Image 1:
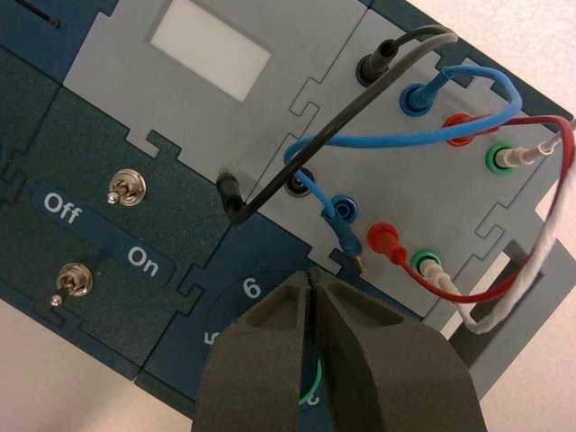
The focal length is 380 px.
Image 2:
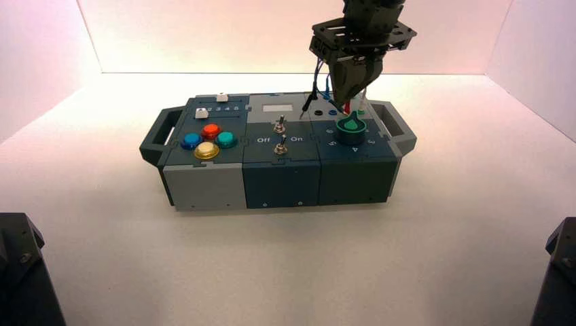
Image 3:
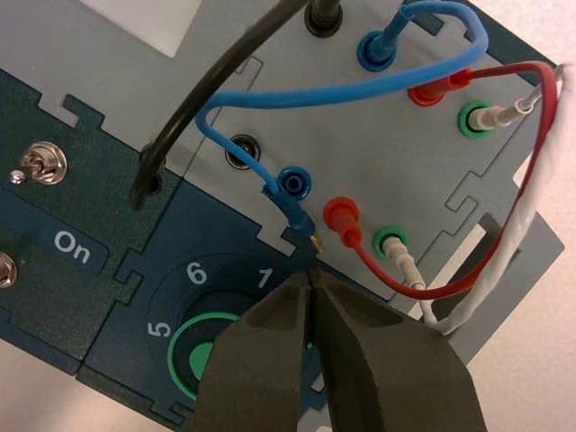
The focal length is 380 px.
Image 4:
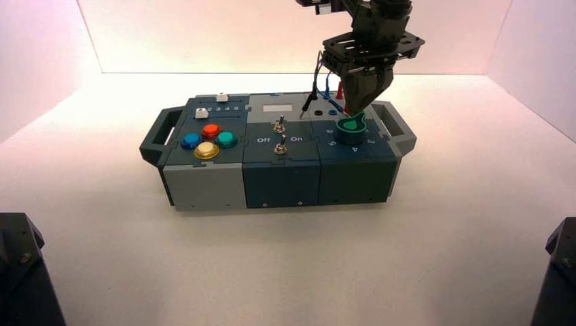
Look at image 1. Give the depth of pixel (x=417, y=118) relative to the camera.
About 6.5 in
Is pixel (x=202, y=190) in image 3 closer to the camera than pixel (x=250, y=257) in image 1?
Yes
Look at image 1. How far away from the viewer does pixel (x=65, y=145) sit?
About 6.9 in
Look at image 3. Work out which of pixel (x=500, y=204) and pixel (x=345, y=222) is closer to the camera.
Pixel (x=345, y=222)
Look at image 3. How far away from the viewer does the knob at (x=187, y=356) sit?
About 5.8 in
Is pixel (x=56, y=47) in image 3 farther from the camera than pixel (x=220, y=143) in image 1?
No
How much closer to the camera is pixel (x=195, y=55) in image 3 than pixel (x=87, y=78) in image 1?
1.2 in
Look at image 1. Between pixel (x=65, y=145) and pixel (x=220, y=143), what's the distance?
About 2.8 in
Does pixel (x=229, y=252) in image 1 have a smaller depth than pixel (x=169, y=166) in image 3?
No
